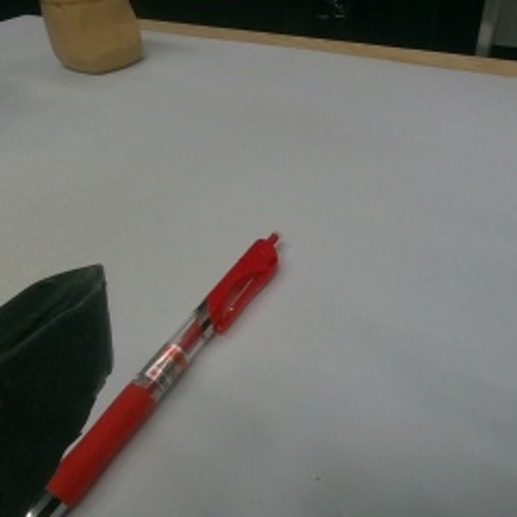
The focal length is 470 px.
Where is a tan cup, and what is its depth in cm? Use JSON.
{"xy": [91, 26], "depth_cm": 40.2}
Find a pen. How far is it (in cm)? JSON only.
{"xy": [250, 274], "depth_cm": 20.1}
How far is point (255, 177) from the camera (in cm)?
27.3
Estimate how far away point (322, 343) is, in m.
0.181
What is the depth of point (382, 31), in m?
1.740
